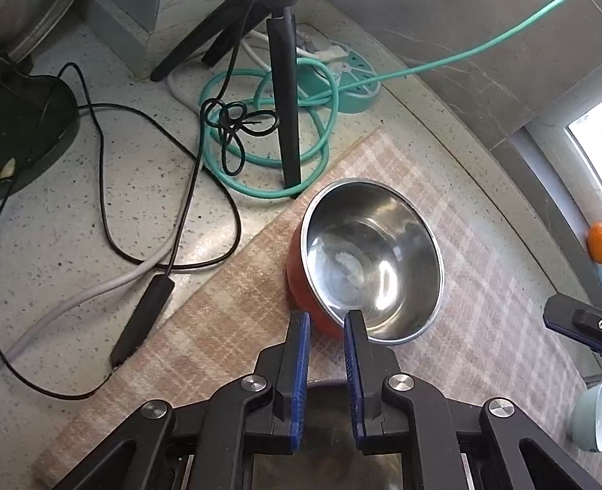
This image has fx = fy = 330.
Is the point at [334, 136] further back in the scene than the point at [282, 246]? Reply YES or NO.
YES
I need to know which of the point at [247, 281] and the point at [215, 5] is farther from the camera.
the point at [215, 5]
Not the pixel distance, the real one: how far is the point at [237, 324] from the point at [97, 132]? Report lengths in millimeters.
211 millimeters
